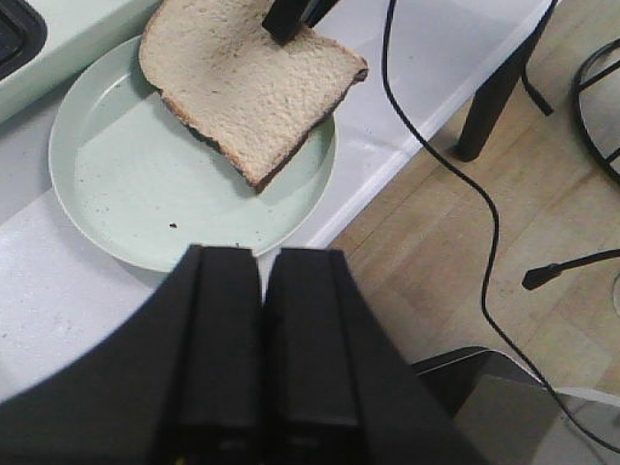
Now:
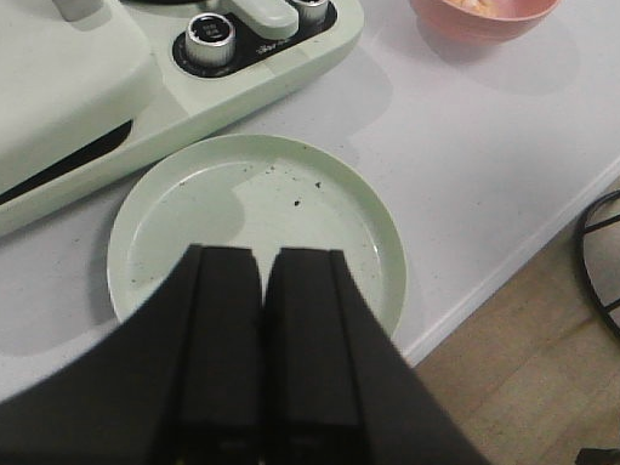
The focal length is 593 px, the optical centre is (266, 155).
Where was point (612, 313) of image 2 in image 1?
[613, 164]
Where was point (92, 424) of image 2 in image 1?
on the gripper
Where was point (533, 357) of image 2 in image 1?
[537, 217]
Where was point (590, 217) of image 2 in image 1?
[584, 74]
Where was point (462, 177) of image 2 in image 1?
[395, 35]
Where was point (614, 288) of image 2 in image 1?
[614, 139]
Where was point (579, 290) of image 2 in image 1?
[579, 147]
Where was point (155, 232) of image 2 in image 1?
[97, 133]
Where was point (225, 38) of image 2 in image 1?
out of view
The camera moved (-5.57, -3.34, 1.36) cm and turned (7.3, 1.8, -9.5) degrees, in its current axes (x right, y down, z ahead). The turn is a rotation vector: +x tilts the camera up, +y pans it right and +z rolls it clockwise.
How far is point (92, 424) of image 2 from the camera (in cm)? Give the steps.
Match in image 1: it moves with the camera, so can't triangulate
Depth ≈ 6.5 cm
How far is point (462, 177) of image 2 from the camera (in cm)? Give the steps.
Match in image 1: (395, 35)
Lens distortion: small
With the camera's turn undone = (395, 35) rotated by (-7.3, -1.8, 9.5) degrees = (385, 133)
Parallax in x = 385 - 462 = -77 px
Pixels from centre = 385 - 266 = 119 px
Depth = (focal length × move right - pixels from centre × move ahead) / parallax = (593 × (-5.57) - 119 × 1.36) / (-77) = (-3303.01 - 161.84) / (-77) = -3464.85 / (-77) = 45.0 cm
